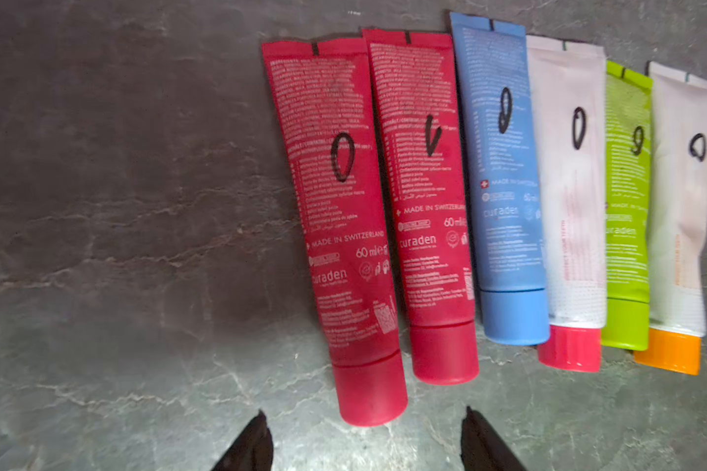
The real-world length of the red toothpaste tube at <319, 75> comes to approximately 149 mm.
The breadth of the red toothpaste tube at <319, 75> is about 34 mm.
